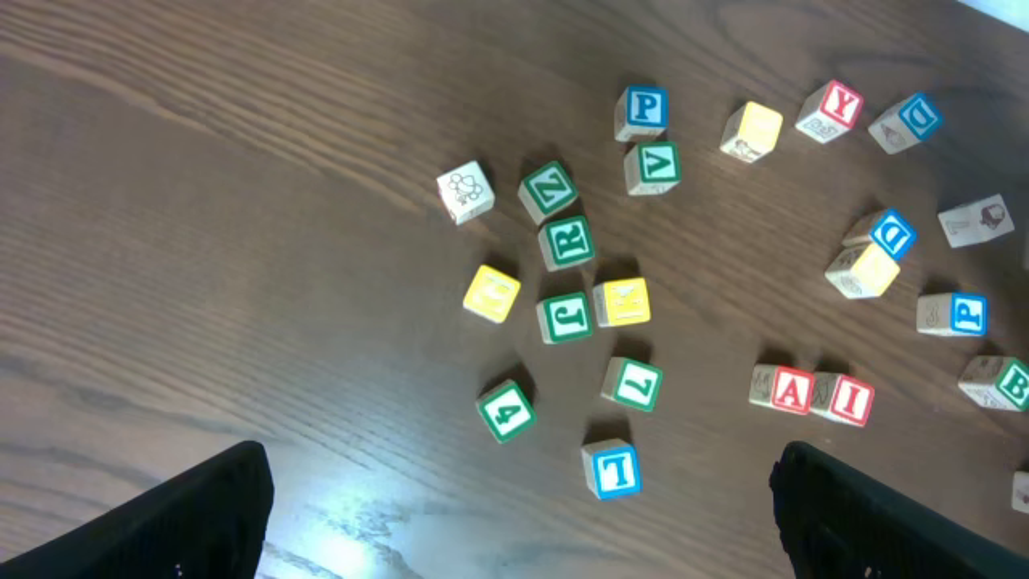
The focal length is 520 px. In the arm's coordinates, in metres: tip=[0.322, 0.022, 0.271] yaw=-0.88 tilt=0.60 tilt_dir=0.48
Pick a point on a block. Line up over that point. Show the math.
Block: pixel (748, 137)
Where the gripper would land: (461, 387)
Error right in the picture: about 0.206 m
Error up in the picture: about 0.183 m
Picture right, in the arm's axes = (cos(yaw), sin(yaw)) = (cos(-0.88), sin(-0.88)) = (0.637, -0.771)
Picture up, in the arm's axes = (-sin(yaw), cos(yaw)) = (0.771, 0.637)
Move = error right * picture right + error up * picture up = 0.206 * (0.637, -0.771) + 0.183 * (0.771, 0.637) = (0.272, -0.042) m
Goal = tip + move = (0.322, 0.022) + (0.272, -0.042) = (0.594, -0.020) m
Length of the move = sqrt(0.272^2 + (-0.042)^2) = 0.275 m
Lined up before moving (within 0.02 m)? 0.275 >= 0.02, so no
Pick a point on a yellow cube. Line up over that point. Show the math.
Yellow cube: pixel (494, 288)
Where the gripper would land: (461, 387)
Error right in the picture: about 0.020 m
Error up in the picture: about 0.067 m
Picture right, in the arm's axes = (cos(yaw), sin(yaw)) = (cos(-0.88), sin(-0.88)) = (0.637, -0.771)
Picture up, in the arm's axes = (-sin(yaw), cos(yaw)) = (0.771, 0.637)
Move = error right * picture right + error up * picture up = 0.020 * (0.637, -0.771) + 0.067 * (0.771, 0.637) = (0.064, 0.027) m
Goal = tip + move = (0.322, 0.022) + (0.064, 0.027) = (0.386, 0.049) m
Length of the move = sqrt(0.064^2 + 0.027^2) = 0.069 m
Lined up before moving (within 0.02 m)? 0.069 >= 0.02, so no
